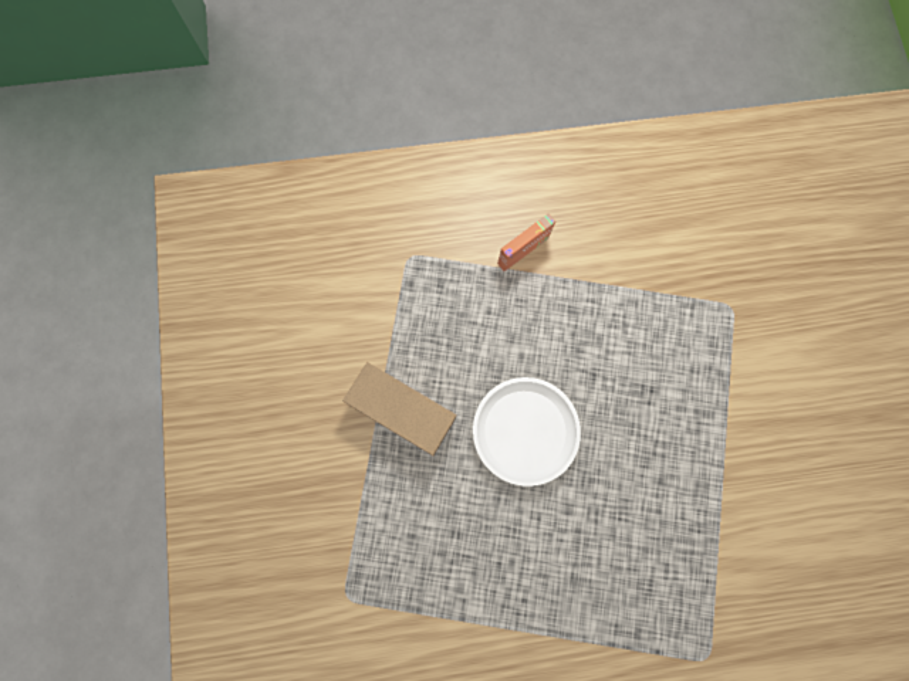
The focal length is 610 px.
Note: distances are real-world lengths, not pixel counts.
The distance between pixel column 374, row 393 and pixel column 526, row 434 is 19 cm.
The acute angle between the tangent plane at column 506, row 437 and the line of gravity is 90 degrees.
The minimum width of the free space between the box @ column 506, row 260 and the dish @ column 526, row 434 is 14 cm.
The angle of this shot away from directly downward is 12 degrees.
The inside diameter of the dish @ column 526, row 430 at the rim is 12 cm.
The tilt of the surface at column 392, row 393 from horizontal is 0 degrees.
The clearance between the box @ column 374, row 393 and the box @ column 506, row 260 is 19 cm.
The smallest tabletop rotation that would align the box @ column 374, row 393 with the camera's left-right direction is 31 degrees.
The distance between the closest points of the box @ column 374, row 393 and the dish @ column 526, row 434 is 2 cm.
